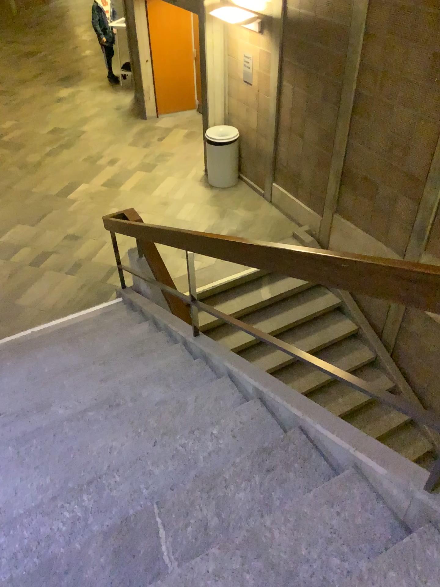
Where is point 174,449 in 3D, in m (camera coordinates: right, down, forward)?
(-0.21, 0.76, 2.27)

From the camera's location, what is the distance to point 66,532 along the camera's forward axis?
1925mm

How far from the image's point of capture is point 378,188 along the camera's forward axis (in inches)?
186

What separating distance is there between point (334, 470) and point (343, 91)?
3856 millimetres

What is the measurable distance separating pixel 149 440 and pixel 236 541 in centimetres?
86

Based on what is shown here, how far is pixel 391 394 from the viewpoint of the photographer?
1.59 m

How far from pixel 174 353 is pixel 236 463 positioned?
1.32m

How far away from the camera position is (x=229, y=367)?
2711 millimetres

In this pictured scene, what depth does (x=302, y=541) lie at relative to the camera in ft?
5.31

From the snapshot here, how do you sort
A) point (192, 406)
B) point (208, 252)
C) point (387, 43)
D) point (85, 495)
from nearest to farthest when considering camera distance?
point (85, 495) < point (208, 252) < point (192, 406) < point (387, 43)

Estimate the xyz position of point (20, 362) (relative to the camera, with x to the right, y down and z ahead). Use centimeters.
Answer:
(-157, 59, 384)

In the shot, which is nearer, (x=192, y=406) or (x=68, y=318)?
(x=192, y=406)

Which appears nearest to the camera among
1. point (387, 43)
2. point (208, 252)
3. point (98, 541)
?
point (98, 541)

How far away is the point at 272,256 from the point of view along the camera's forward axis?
189 centimetres

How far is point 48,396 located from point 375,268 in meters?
2.45

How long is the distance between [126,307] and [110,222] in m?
1.10

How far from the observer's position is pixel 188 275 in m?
2.89

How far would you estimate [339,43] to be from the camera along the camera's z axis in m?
4.52

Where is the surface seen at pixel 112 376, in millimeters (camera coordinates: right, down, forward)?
(-705, 586, 3213)

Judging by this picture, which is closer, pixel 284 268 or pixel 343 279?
pixel 343 279

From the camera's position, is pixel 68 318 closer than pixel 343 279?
No

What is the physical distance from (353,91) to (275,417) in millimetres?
3494

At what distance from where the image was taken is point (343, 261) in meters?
1.52
